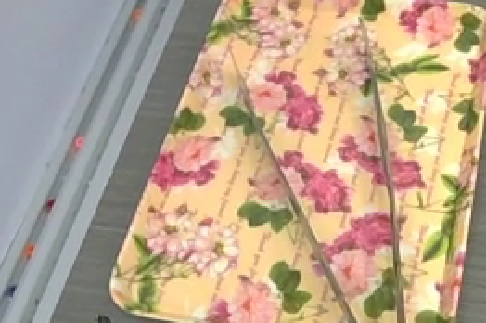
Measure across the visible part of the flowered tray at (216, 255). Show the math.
Actual size ≈ 21.6 cm
Edges: (165, 140), (473, 188)
Apparent size = sqrt((473 - 165)^2 + (188 - 140)^2) = 312 px
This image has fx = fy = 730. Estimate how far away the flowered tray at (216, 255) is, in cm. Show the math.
Depth = focal length * actual size / apparent size = 730 * 21.6 / 312 = 50.5 cm
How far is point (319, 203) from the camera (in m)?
0.48
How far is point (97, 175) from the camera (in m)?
0.52
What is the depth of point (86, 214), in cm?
50.1
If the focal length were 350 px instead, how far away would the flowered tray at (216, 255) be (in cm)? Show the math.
Depth = focal length * actual size / apparent size = 350 * 21.6 / 312 = 24.2 cm
